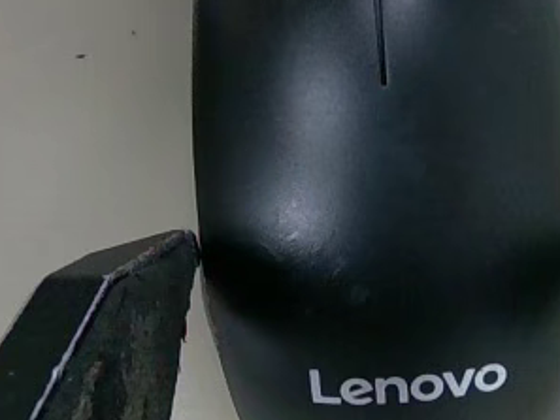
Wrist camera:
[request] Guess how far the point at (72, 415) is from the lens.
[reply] 66 millimetres
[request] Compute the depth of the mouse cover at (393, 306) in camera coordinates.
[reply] 96 millimetres
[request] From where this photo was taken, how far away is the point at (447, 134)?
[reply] 100 millimetres
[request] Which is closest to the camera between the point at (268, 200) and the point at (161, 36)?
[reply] the point at (268, 200)
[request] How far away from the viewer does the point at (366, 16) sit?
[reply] 105 millimetres
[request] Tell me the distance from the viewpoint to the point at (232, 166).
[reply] 109 millimetres
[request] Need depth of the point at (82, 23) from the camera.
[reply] 141 millimetres
